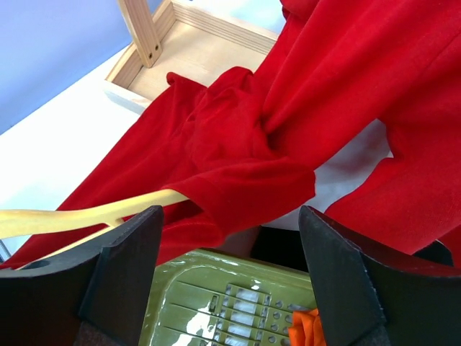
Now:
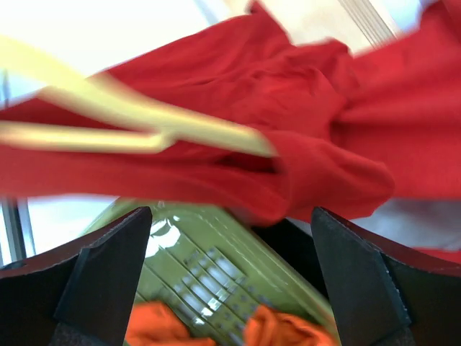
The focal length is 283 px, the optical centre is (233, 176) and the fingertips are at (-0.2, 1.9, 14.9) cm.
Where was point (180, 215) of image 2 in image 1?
[186, 273]
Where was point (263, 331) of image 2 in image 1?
[304, 334]
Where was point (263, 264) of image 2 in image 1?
[276, 277]
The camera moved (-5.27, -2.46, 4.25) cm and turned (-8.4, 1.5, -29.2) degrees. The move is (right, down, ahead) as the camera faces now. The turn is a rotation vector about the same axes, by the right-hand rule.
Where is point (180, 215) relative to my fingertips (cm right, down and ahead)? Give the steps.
Match in image 1: (186, 273)
Lens distortion: small
Corrected for the turn = (186, 273) rotated by (8.4, -1.5, 29.2) degrees = (150, 195)
Parallax in x = 150 - 180 = -30 px
Pixels from centre = 150 - 233 = -83 px
Depth = (focal length * move right - pixels from centre * move ahead) / parallax = (283 * (-5.27) - (-83) * 4.25) / (-30) = (-1491.41 - (-352.75)) / (-30) = -1138.66 / (-30) = 38.0 cm
Right of the camera = (x - centre x) * depth / focal length = (180 - 233) * 38.0 / 283 = -7.1 cm
Down from the camera = (y - centre y) * depth / focal length = (215 - 176) * 38.0 / 283 = 5.2 cm
Offset = (right, down, depth) - fingertips = (-7.1, 5.2, 38.0) - (-0.2, 1.9, 14.9) = (-6.9, 3.3, 23.1) cm
Between the fingers? no
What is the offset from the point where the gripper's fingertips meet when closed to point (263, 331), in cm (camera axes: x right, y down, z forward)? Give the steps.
Match in image 1: (304, 334)
Lens distortion: small
Corrected for the turn = (304, 334) rotated by (8.4, -1.5, 29.2) degrees = (222, 296)
Parallax in x = 222 - 263 = -41 px
Pixels from centre = 222 - 233 = -11 px
Depth = (focal length * move right - pixels from centre * move ahead) / parallax = (283 * (-5.27) - (-11) * 4.25) / (-41) = (-1491.41 - (-46.75)) / (-41) = -1444.66 / (-41) = 35.2 cm
Right of the camera ~ 3.7 cm
Down from the camera ~ 19.5 cm
Offset = (right, down, depth) - fingertips = (3.7, 19.5, 35.2) - (-0.2, 1.9, 14.9) = (3.9, 17.6, 20.3) cm
Between the fingers? no
